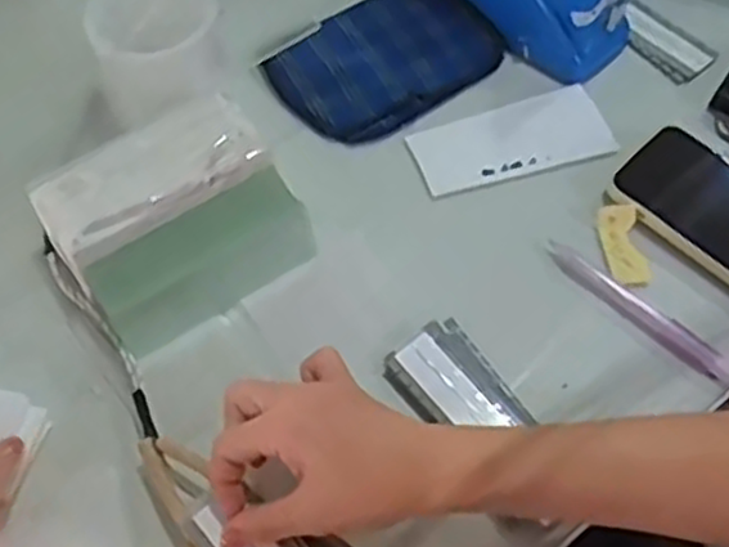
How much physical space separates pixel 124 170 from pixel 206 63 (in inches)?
4.68

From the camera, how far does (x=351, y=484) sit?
0.446m

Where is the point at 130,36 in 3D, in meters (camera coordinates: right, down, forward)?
(-0.162, -0.164, 0.614)

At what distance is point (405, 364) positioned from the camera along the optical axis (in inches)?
21.79

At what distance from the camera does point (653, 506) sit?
1.404ft

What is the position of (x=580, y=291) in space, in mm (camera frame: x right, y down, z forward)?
(144, 12, 597)

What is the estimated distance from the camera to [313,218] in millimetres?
606

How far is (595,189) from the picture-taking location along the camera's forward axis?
2.075 feet

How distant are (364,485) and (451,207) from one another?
9.53 inches

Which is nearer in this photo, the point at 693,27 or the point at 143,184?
the point at 143,184

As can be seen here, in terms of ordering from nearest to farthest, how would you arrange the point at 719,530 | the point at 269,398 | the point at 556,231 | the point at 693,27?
the point at 719,530 < the point at 269,398 < the point at 556,231 < the point at 693,27

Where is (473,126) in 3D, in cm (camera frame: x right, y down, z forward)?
(8.1, -10.9, 66.2)

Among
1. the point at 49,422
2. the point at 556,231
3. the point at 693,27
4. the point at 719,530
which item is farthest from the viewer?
the point at 693,27

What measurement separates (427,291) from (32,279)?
26.1 centimetres

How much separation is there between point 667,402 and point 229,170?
0.314 meters

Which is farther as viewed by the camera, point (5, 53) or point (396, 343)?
point (5, 53)

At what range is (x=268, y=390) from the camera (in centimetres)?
48.0

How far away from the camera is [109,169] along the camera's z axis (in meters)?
0.556

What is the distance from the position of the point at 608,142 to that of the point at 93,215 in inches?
14.45

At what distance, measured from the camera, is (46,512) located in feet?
1.647

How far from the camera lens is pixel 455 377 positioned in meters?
0.551

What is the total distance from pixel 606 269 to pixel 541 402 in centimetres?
10.5

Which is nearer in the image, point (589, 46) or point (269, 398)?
point (269, 398)
